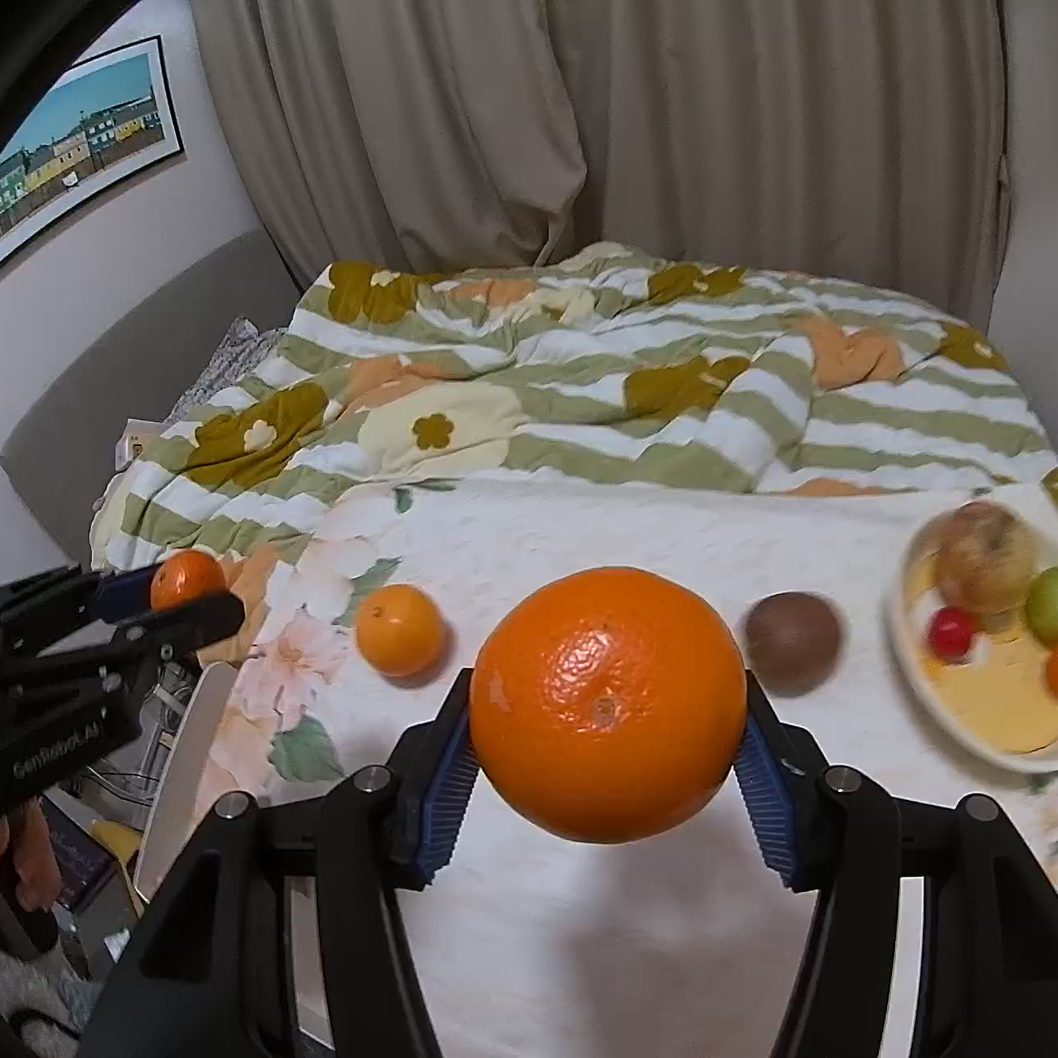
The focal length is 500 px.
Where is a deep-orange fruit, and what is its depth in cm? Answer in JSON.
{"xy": [609, 688], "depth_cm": 8.4}
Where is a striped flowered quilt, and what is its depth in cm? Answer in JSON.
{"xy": [618, 365], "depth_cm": 78.0}
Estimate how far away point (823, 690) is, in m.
0.27
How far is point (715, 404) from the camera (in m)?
0.62
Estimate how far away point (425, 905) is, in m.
0.21
